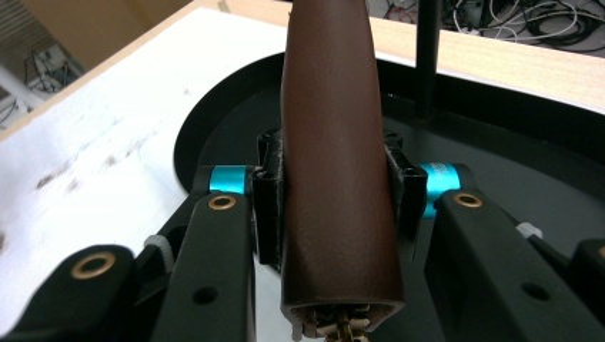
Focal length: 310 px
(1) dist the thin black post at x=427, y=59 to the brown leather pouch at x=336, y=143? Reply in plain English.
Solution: The thin black post at x=427, y=59 and the brown leather pouch at x=336, y=143 are 5 inches apart.
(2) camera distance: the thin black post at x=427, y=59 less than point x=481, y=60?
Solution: Yes.
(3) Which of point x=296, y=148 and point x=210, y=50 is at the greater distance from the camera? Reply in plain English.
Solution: Comparing how far point x=296, y=148 and point x=210, y=50 are from the camera, the farther is point x=210, y=50.
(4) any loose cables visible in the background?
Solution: Yes, there are tangled cables past the table edge.
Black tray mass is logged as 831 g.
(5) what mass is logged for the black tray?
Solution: The black tray's mass is logged as 831 g.
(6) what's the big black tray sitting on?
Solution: the white-topped table
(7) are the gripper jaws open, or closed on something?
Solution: closed on something brown
